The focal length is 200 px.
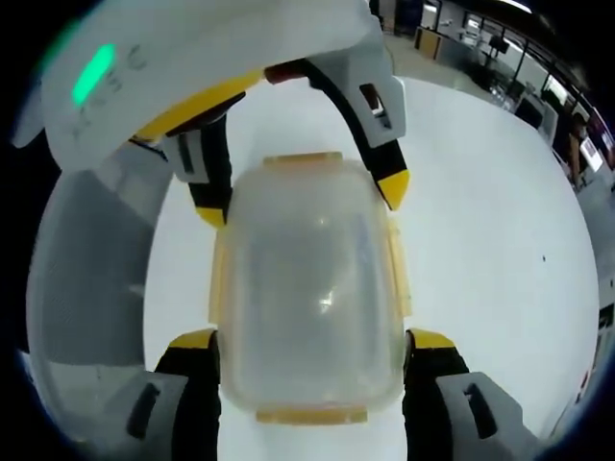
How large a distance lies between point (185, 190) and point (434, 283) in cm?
32.4

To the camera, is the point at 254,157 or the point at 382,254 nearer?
the point at 382,254

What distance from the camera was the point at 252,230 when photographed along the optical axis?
0.130 meters

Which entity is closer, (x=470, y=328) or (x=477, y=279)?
(x=470, y=328)

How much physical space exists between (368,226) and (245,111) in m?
0.320

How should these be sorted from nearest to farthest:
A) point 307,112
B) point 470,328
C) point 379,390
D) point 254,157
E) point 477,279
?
point 379,390
point 470,328
point 477,279
point 254,157
point 307,112

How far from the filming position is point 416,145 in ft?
0.816

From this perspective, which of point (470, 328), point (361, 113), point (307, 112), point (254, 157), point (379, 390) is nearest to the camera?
point (361, 113)

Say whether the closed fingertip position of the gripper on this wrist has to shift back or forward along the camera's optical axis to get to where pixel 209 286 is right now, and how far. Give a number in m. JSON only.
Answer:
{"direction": "forward", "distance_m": 0.059}

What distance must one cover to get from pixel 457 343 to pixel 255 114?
43.2cm

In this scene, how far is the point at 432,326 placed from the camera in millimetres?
157

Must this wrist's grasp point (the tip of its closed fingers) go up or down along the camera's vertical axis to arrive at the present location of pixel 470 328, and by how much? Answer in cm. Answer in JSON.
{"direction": "down", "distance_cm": 4.2}

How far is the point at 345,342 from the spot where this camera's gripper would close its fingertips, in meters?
0.020

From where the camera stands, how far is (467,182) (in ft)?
0.721

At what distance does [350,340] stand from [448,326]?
0.120 m

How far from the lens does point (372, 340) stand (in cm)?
11.5

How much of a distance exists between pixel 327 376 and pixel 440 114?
454mm

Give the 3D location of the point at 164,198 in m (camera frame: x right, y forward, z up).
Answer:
(-0.215, 0.239, 0.056)

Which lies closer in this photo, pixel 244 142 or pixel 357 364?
pixel 357 364

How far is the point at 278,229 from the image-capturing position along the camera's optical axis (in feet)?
0.431

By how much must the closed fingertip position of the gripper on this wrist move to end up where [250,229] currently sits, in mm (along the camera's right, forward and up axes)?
(-51, 2, 60)

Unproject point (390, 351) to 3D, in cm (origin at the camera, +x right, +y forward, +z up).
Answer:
(5.2, 11.1, -7.6)

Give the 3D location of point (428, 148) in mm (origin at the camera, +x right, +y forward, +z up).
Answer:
(175, 246, 132)

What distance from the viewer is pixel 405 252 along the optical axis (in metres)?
0.188

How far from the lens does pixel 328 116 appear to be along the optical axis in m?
0.280

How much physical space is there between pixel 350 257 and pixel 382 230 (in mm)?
31

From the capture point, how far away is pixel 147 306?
17.7 centimetres
